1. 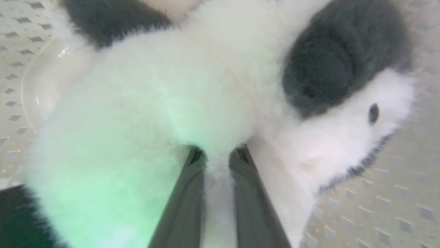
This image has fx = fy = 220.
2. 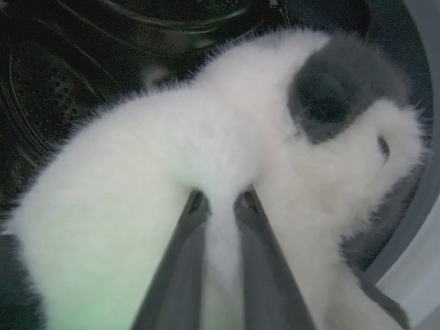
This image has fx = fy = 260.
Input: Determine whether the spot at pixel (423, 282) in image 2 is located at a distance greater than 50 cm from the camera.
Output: no
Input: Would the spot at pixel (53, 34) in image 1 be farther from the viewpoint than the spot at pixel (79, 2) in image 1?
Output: yes
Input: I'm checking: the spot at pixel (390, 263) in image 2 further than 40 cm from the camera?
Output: no
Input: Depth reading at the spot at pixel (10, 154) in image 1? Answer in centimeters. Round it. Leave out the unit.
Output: 16
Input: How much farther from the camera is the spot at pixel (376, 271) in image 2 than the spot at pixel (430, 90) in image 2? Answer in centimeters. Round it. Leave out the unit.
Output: 7
